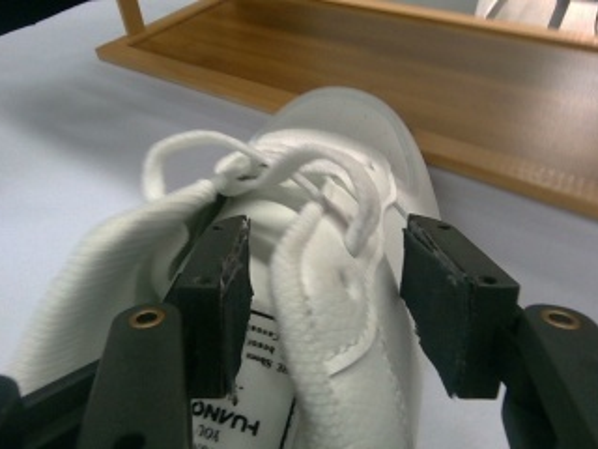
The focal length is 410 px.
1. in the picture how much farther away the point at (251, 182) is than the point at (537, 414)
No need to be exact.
approx. 8 centimeters
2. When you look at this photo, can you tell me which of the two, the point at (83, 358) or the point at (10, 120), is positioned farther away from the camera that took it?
the point at (10, 120)
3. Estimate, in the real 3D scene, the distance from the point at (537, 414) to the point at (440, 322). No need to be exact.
approx. 2 centimeters
